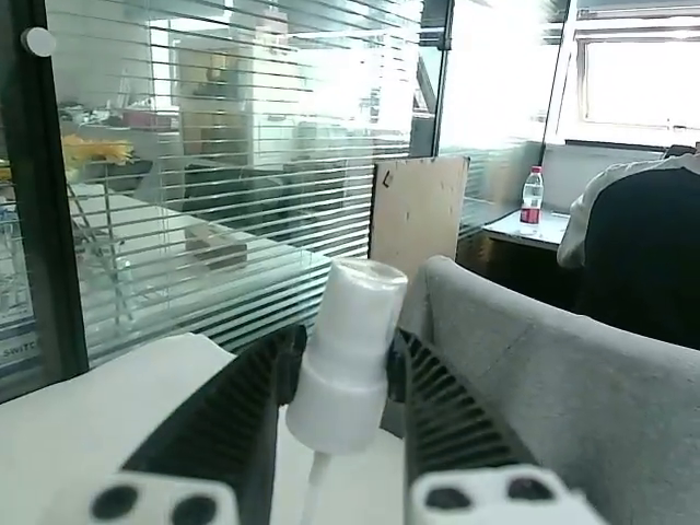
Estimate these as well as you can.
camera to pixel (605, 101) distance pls Estimated at 1887 mm.
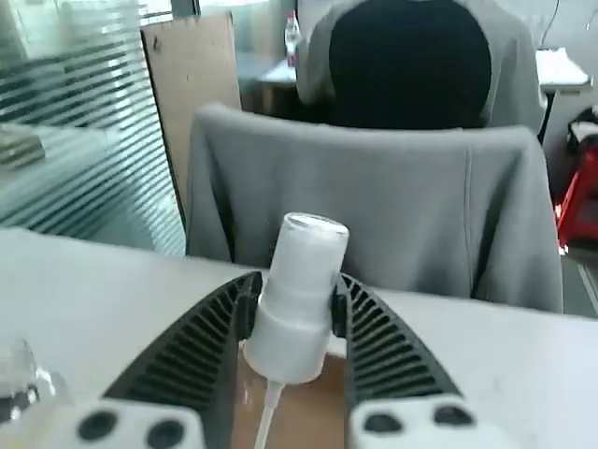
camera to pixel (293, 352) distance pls Estimated at 130 mm.
